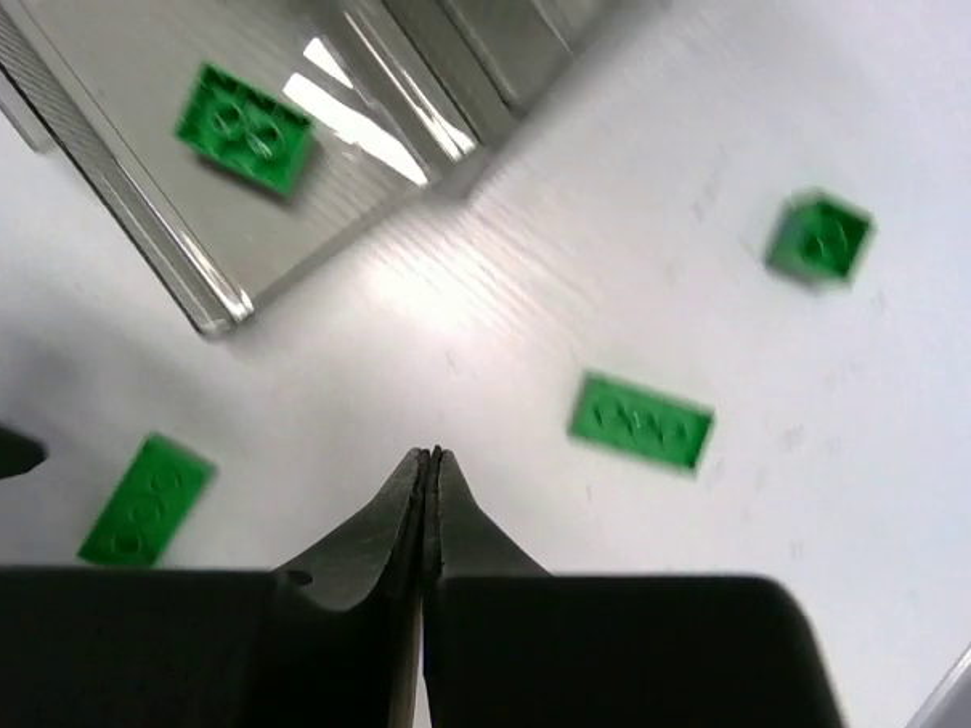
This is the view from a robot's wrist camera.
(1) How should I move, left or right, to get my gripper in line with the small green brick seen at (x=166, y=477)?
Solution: left
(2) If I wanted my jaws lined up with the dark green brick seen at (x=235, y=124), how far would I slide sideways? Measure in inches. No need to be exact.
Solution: 3 inches left
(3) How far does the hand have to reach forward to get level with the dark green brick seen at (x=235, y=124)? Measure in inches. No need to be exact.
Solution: 6 inches
